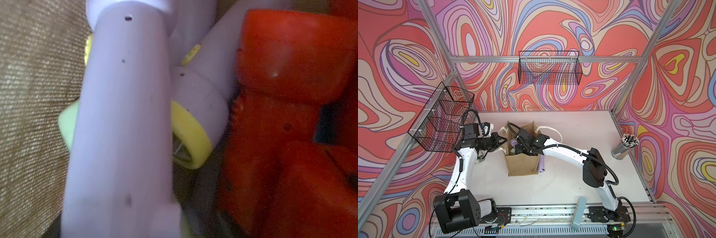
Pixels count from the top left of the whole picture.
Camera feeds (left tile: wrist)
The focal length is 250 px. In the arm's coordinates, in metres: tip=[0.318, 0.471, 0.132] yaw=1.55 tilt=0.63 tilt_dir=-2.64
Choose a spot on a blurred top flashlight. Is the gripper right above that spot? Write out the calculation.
Blurred top flashlight: at (122, 111)
Where the gripper would land: (145, 224)
Gap right in the picture ≈ -0.001 m
Gap up in the picture ≈ 0.041 m
Picture right, in the arm's axes = (cos(yaw), sin(yaw)) = (cos(1.55), sin(1.55)) = (0.021, 1.000)
Picture up, in the arm's axes = (-sin(yaw), cos(yaw)) = (-1.000, 0.021)
Move = gap right × picture right + gap up × picture up = -0.001 × (0.021, 1.000) + 0.041 × (-1.000, 0.021) = (-0.041, 0.000) m
Target = tip + move = (0.318, 0.471) + (-0.041, 0.000) = (0.277, 0.471) m
Distance to move = √((-0.041)² + 0.000²) = 0.041 m
Lined up (within 0.02 m)? 0.041 ≥ 0.02, so no
